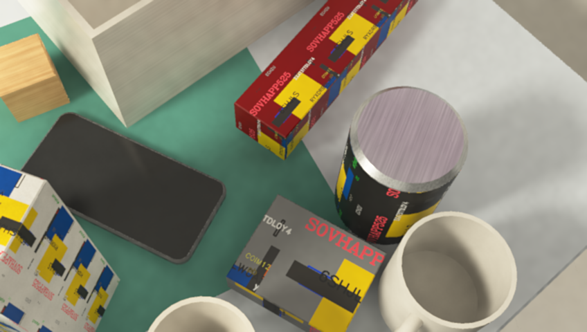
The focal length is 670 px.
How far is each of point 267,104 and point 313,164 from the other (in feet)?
0.203

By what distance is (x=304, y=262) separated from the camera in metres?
0.460

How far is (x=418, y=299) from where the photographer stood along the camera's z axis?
47.7cm

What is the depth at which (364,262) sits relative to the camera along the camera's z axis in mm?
462

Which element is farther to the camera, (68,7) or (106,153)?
(106,153)

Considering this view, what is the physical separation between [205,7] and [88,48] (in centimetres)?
8.8

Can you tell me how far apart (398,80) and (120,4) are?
246mm

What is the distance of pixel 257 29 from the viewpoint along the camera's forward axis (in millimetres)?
557

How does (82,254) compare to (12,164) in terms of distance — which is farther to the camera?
(12,164)

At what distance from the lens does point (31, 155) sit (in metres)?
0.508

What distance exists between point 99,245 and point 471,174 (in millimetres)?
288

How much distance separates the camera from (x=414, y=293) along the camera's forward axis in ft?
1.571

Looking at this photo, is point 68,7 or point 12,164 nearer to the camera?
point 68,7

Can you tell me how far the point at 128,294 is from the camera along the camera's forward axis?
1.556 feet

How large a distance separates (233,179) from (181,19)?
0.126 metres

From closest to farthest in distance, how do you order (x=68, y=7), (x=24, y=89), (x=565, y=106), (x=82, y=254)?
1. (x=82, y=254)
2. (x=68, y=7)
3. (x=24, y=89)
4. (x=565, y=106)

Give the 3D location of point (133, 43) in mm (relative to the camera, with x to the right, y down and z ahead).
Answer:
(-109, -83, 454)

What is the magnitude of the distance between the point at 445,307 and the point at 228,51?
26.4cm

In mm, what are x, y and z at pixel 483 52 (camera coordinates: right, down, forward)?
(163, -98, 574)

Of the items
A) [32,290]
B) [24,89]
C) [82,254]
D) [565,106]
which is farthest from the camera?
[565,106]

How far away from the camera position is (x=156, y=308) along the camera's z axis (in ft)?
1.545

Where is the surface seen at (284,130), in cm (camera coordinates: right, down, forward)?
(-0.7, -2.6, 49.0)

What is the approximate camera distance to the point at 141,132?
1.734ft
